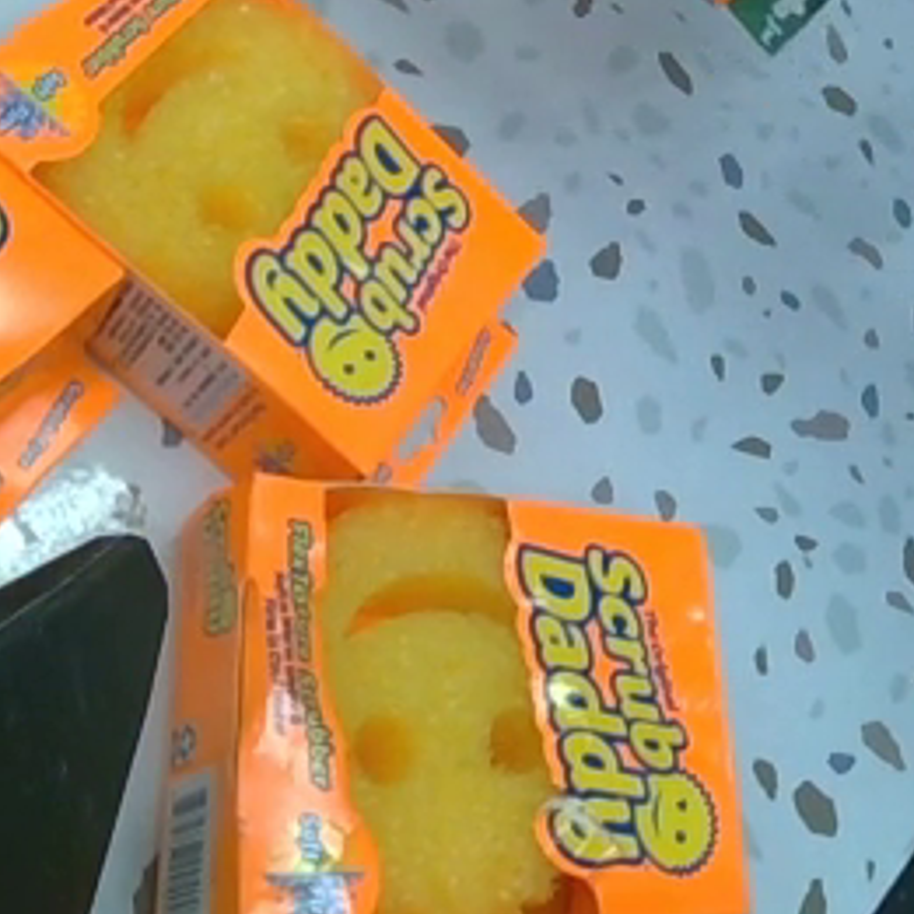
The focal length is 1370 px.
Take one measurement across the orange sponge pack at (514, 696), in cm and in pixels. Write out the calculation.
True span ≈ 13.9 cm
Edge pixels: (173, 728), (721, 678)
Span in the image = √((721 − 173)² + (728 − 678)²) = 550 px
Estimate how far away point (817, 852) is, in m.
0.411
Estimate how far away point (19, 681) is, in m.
0.112
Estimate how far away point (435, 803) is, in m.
0.303
